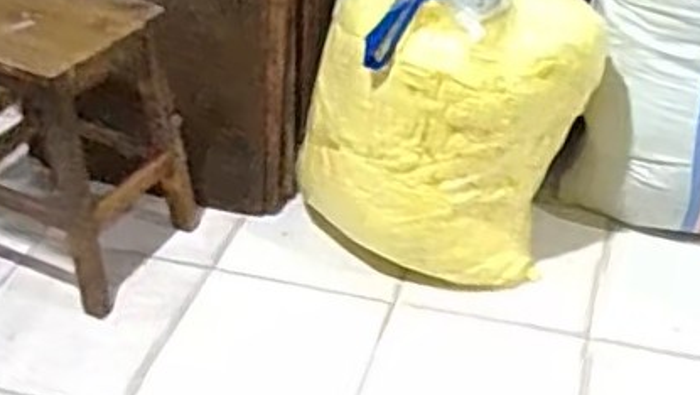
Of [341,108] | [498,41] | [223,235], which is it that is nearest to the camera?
[498,41]

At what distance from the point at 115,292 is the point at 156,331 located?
0.460 feet

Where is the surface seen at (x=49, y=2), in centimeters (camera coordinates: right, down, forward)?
(-56.3, -37.0, 190.9)

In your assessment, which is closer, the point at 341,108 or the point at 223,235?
the point at 341,108

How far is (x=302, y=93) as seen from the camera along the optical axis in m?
2.196

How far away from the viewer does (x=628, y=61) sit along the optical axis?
194.1 centimetres

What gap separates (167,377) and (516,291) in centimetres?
72.0

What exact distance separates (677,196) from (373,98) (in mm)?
700

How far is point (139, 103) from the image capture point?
75.01 inches

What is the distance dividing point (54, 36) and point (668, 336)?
1316mm

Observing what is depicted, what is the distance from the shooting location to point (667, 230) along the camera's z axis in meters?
2.083

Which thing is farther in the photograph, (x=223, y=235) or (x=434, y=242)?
(x=223, y=235)

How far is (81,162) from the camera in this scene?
1.875 m

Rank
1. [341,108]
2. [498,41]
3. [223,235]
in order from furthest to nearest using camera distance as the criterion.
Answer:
1. [223,235]
2. [341,108]
3. [498,41]

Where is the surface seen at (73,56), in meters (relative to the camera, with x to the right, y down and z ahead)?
(-0.475, -0.245, 1.744)

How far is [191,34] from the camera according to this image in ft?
7.121

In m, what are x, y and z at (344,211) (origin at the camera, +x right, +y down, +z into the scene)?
(-0.009, 0.030, 2.043)

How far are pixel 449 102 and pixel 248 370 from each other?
0.637 metres

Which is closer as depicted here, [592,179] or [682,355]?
[682,355]

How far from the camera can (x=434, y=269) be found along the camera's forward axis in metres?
2.010

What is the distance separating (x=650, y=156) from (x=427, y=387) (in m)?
0.691

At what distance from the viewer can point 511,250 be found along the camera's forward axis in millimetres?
2018

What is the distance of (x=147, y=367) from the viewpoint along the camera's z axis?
1899 mm
